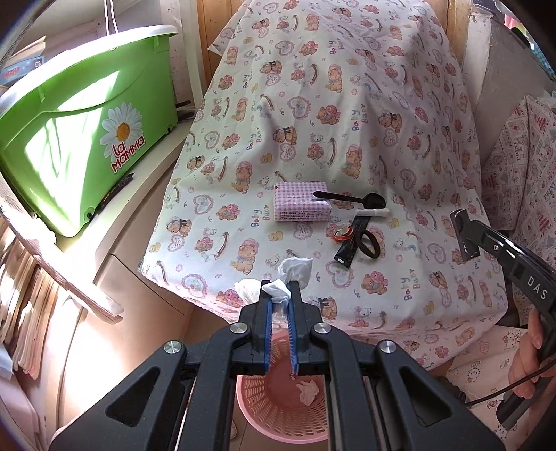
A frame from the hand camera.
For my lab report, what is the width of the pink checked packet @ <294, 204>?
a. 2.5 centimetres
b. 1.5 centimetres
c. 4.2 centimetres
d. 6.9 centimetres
d
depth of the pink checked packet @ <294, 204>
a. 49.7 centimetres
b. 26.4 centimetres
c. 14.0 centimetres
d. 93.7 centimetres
b
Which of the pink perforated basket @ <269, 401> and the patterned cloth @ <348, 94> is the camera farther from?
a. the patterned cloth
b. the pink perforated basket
b
